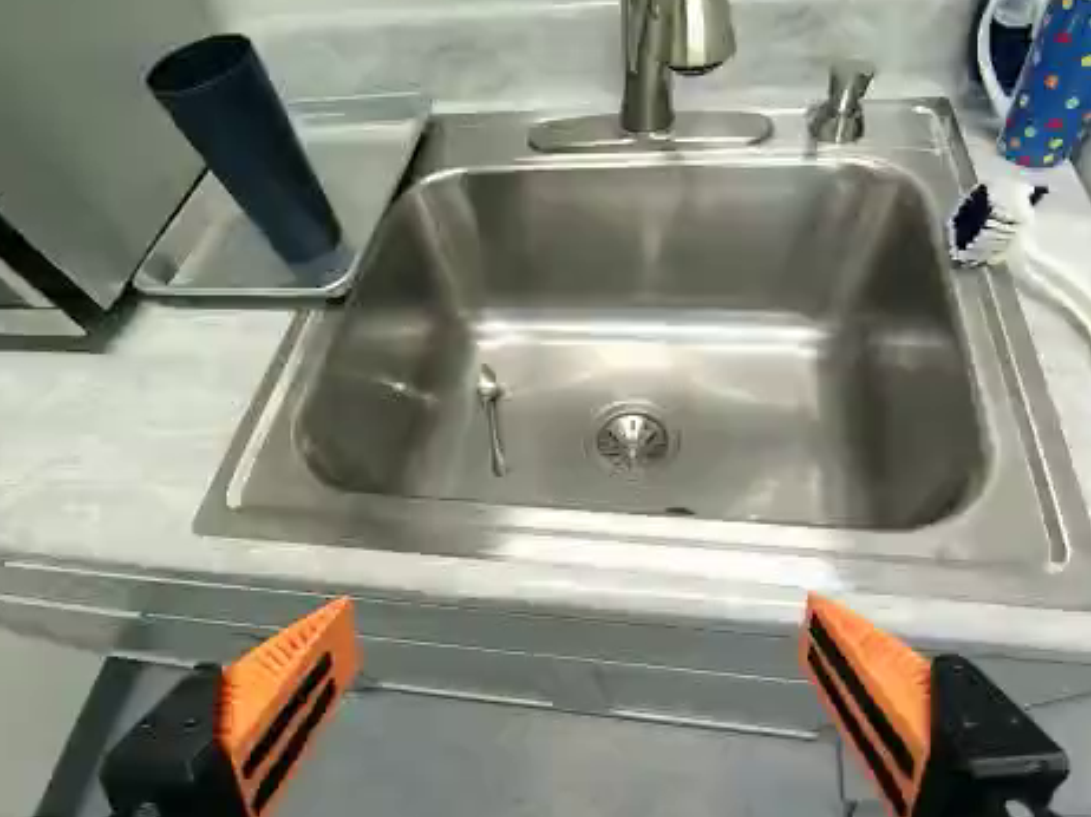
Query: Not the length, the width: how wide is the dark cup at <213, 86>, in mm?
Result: Approximately 76 mm.
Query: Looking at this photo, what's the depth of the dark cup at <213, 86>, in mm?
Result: About 420 mm from the camera.
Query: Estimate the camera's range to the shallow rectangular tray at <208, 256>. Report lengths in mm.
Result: I'd estimate 594 mm.
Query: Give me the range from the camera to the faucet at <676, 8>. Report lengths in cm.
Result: Looks like 35.4 cm.
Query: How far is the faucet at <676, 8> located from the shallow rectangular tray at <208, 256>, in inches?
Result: Straight line: 20.2 in.
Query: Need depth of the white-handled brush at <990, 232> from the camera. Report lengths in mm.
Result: 437 mm from the camera.
